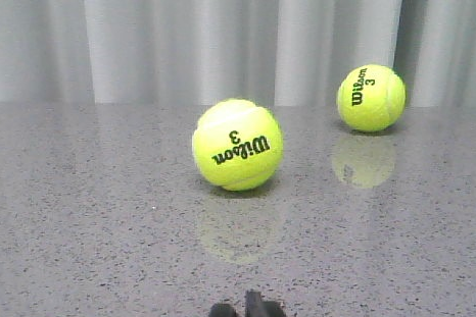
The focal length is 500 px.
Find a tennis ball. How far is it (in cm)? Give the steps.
Position in the image: (236, 138)
Edges: (237, 99), (237, 190)
Size in the image = 190 - 99 = 91 px
Actual size ~ 6.6 cm
Distance from the camera = focal length * actual size / size in the image = 500 * 6.6 / 91 = 36.3 cm
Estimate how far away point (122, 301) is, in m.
0.255
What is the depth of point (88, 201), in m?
0.367
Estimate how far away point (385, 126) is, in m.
0.519
